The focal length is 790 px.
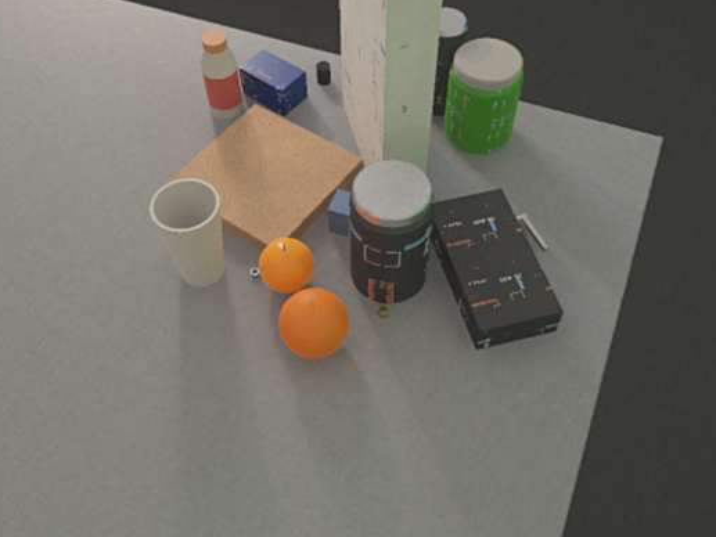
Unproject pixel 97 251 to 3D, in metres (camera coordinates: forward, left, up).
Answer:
(0.904, 0.301, 0.020)

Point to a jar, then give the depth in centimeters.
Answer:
[391,230], 75.4 centimeters

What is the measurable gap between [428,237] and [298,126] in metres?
0.284

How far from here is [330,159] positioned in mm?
956

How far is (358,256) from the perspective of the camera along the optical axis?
81.2cm

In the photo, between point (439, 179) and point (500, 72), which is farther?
point (439, 179)

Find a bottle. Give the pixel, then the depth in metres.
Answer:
[220, 76], 0.974 metres

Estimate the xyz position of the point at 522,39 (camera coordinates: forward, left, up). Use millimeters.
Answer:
(2561, -533, 743)

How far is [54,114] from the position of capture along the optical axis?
3.407 feet

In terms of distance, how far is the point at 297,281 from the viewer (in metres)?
0.836

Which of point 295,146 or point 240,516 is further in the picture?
point 295,146

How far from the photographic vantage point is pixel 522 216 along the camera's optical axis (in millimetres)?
920

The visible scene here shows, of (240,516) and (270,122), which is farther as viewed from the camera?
(270,122)

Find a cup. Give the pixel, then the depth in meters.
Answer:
(194, 242), 0.798 meters

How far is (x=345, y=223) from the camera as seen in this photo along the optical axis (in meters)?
0.895

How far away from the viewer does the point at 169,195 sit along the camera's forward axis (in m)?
0.821

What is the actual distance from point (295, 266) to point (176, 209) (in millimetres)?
143

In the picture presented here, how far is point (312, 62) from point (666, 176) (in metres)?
1.446

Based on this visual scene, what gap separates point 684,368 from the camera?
185.8 centimetres

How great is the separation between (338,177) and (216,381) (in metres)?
0.288
